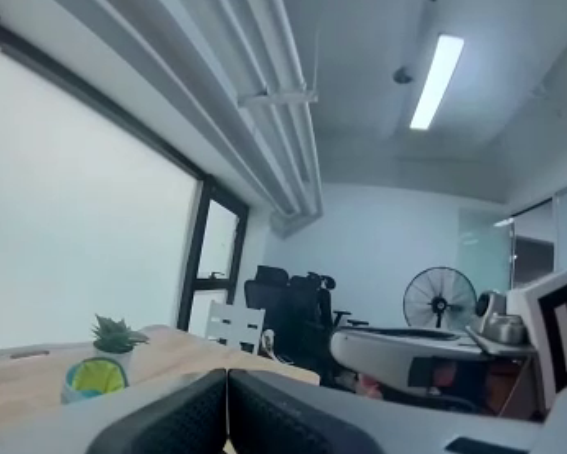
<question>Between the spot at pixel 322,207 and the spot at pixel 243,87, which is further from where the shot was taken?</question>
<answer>spot at pixel 322,207</answer>
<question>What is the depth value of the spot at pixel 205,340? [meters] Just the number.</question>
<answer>1.00</answer>
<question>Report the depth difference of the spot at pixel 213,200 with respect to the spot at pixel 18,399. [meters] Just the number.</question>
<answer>1.83</answer>
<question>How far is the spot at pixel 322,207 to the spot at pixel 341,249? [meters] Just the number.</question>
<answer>0.66</answer>
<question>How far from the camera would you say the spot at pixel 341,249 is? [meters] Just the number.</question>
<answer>3.44</answer>
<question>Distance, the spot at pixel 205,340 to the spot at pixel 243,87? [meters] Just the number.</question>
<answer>1.24</answer>
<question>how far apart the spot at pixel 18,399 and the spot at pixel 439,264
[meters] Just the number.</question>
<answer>3.97</answer>
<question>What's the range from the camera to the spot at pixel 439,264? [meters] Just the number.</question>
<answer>3.21</answer>
